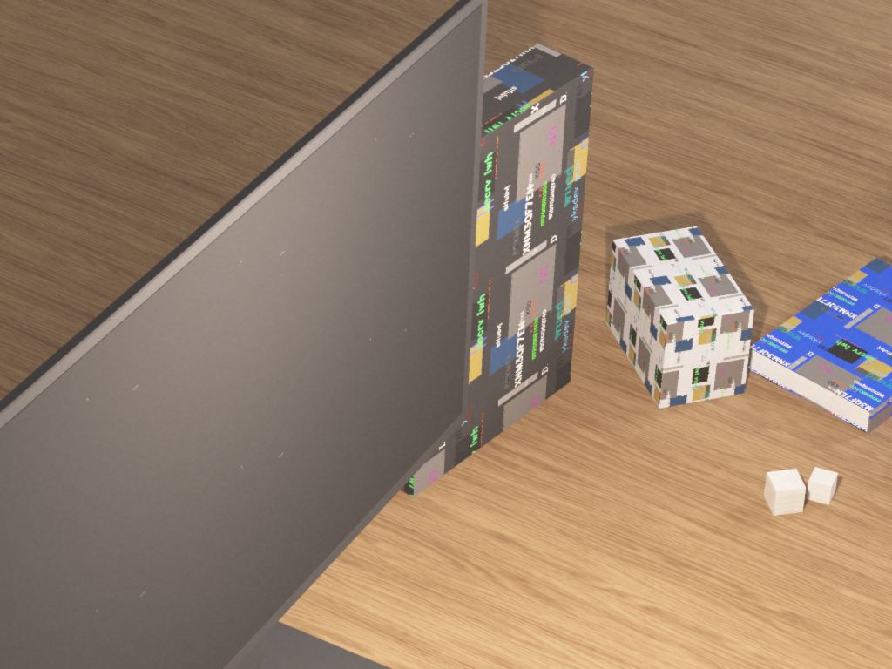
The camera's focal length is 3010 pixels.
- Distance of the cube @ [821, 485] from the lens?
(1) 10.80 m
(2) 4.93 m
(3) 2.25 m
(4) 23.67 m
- 3
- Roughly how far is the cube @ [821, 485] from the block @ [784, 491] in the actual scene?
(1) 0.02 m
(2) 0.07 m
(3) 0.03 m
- 3
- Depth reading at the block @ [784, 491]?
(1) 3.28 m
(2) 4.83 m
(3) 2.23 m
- 3
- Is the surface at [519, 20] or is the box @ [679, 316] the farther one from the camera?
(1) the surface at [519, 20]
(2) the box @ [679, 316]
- 1
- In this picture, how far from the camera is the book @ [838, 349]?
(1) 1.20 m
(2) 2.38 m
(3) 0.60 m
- 2
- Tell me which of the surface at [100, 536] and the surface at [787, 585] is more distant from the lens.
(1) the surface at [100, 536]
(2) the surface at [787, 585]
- 2
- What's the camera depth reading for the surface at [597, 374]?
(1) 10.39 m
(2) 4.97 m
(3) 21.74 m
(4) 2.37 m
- 4
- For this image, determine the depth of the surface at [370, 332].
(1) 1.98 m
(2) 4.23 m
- 1
